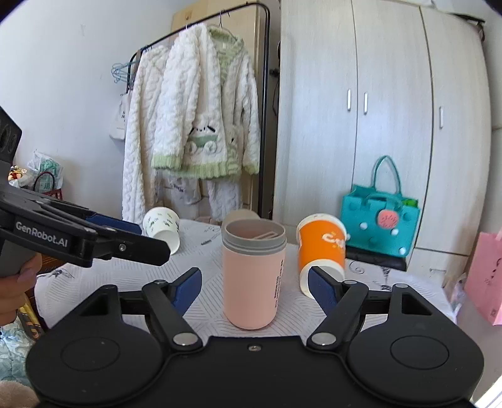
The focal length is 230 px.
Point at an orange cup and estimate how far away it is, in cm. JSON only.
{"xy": [321, 234], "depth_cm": 33.7}
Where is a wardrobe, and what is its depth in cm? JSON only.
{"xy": [377, 78], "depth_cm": 75.9}
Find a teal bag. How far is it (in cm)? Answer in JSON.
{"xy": [380, 221], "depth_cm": 72.6}
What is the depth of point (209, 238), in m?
0.47
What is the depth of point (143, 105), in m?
0.86
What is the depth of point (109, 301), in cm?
6.9
